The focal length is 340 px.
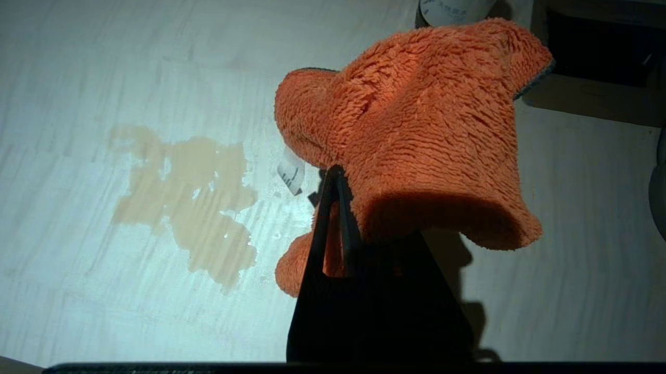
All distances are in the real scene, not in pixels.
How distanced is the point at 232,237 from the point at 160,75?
0.212 metres

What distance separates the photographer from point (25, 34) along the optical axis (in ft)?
1.349

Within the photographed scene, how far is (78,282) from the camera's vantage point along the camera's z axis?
0.346 m

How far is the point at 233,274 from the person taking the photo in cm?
33.9

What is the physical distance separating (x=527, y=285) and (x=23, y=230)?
53.1 cm

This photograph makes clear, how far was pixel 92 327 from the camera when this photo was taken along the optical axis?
334 mm

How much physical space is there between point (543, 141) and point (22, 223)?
564mm

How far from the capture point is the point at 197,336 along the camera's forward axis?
0.325 metres

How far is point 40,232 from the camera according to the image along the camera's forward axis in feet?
1.196

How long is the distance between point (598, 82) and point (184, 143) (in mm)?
440

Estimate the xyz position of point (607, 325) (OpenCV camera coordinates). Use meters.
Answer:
(0.244, 0.122, 0.296)

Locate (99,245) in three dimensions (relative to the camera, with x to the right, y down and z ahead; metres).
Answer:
(-0.253, 0.061, 0.354)

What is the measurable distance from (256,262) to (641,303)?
356 mm

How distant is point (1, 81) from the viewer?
405 millimetres

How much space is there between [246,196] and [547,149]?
306mm

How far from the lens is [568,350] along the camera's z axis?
0.977 feet

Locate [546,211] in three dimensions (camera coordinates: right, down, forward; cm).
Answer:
(20.2, 2.2, 31.7)

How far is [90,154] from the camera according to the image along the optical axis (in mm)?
379
